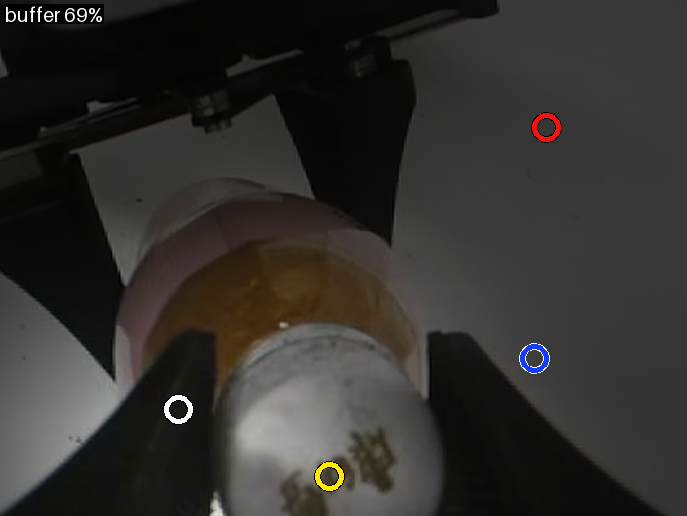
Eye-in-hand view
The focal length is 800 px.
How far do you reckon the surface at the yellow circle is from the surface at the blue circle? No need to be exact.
27 centimetres.
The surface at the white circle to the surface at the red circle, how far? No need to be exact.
28 centimetres.
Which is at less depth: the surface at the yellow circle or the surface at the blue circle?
The surface at the yellow circle.
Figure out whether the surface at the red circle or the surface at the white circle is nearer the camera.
The surface at the white circle.
